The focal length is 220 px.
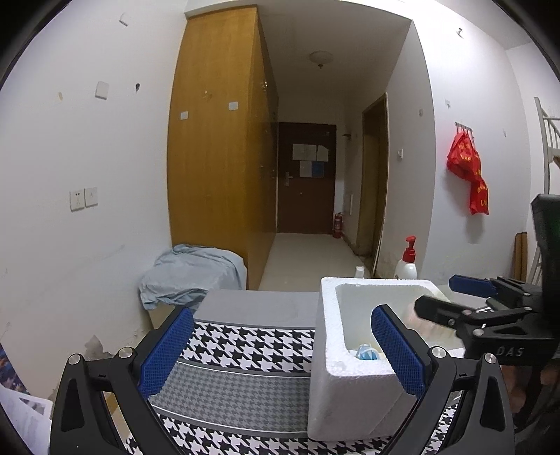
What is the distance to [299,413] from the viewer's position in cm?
23.2

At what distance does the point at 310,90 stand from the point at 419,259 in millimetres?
3191

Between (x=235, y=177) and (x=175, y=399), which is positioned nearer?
(x=175, y=399)

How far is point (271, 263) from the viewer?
2662mm

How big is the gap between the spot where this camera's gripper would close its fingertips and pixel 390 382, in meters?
0.118

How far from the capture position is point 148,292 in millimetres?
1009

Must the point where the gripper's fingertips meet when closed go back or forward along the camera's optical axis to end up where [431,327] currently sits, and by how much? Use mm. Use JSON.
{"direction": "forward", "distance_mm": 76}

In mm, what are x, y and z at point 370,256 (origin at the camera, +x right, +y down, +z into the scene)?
(1196, 171, 2747)

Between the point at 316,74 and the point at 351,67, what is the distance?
0.567 m

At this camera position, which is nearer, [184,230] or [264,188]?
[184,230]

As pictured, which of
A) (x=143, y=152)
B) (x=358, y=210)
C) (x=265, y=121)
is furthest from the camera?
(x=358, y=210)

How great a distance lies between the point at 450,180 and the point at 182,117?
1.919m

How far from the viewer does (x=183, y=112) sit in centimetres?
118.0

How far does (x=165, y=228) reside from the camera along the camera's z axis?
136.5 centimetres

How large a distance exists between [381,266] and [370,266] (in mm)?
399

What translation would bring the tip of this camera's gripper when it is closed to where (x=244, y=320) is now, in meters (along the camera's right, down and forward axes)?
(-0.082, 0.133, 0.315)

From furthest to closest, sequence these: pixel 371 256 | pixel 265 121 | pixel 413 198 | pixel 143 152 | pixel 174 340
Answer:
1. pixel 371 256
2. pixel 265 121
3. pixel 413 198
4. pixel 143 152
5. pixel 174 340

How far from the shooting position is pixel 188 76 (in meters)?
1.090

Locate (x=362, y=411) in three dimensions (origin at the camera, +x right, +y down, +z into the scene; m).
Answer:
(0.076, 0.160, 0.148)

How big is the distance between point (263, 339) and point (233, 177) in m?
1.141

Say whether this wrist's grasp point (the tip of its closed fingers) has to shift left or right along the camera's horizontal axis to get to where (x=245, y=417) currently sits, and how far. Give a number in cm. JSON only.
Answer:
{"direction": "left", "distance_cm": 5.0}

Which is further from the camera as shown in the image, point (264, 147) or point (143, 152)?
point (264, 147)

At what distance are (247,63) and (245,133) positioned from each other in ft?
1.803

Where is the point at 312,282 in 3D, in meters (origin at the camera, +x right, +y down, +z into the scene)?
(0.316, 0.401, 2.212)

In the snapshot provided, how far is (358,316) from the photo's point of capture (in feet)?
0.950

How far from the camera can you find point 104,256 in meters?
0.775

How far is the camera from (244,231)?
1423mm
